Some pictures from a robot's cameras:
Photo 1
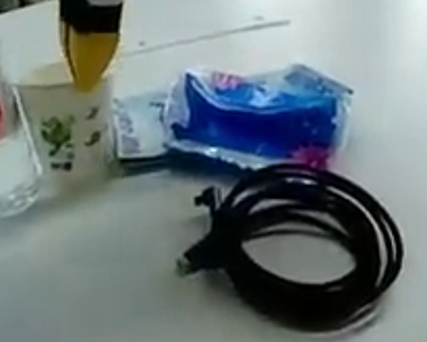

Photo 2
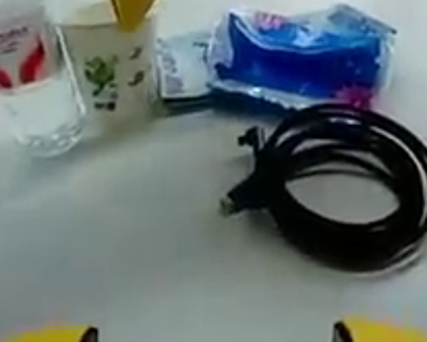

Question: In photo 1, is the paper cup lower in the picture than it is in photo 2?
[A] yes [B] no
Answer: [A] yes

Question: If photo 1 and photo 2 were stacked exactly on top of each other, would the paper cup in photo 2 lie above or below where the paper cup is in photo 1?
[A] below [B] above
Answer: [B] above

